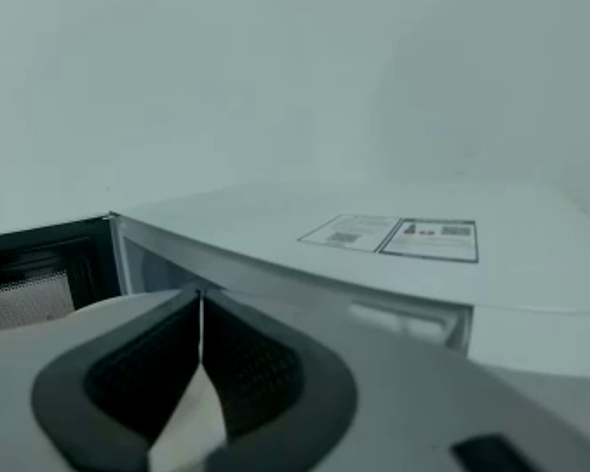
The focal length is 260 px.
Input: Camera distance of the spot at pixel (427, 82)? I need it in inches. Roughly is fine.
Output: roughly 20in
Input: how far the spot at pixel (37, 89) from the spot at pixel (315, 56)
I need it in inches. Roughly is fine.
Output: roughly 29in
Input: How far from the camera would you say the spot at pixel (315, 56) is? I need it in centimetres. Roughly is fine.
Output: roughly 68cm
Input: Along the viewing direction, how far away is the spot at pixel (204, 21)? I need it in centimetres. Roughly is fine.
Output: roughly 48cm
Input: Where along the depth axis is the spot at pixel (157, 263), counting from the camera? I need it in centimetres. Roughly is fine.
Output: roughly 33cm
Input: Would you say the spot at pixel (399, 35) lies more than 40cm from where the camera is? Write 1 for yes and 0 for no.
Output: 1
